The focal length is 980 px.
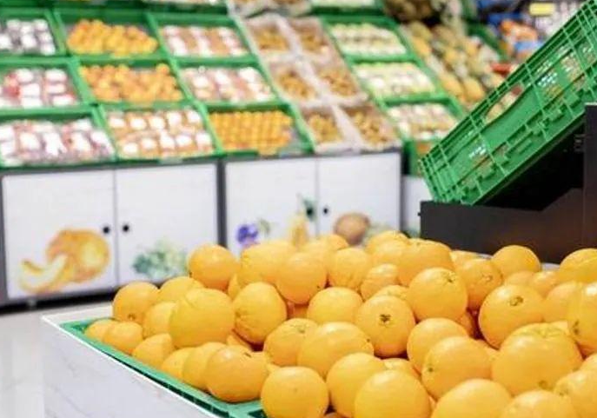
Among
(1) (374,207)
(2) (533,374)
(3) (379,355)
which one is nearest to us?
(2) (533,374)

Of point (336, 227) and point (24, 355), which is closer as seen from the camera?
point (24, 355)

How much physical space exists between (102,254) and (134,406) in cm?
468

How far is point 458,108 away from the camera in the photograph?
8.67m

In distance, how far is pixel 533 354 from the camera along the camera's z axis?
60.7 inches

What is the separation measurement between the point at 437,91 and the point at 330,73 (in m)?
0.99

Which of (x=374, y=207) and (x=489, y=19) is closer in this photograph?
(x=374, y=207)

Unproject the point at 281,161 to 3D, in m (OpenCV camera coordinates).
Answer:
(-0.13, -0.35, 7.27)

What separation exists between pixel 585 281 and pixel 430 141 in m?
6.02

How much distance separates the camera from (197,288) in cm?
222

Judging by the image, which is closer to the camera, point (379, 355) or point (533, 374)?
point (533, 374)

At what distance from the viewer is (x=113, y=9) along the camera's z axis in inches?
310

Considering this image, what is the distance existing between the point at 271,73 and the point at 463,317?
21.0 feet

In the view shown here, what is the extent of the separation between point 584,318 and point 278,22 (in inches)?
287

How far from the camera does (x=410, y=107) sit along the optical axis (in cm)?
847

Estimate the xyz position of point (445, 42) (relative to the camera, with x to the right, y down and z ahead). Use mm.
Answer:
(1408, -1600, 9478)

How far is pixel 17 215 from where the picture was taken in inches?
249

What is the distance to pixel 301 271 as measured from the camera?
7.13 ft

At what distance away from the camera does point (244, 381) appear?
5.97ft

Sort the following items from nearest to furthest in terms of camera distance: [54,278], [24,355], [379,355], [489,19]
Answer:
1. [379,355]
2. [24,355]
3. [54,278]
4. [489,19]

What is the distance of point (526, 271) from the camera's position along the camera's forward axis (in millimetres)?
2246

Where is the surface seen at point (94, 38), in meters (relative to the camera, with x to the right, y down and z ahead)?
(-1.56, -1.30, 7.54)

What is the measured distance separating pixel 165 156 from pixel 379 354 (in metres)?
5.13
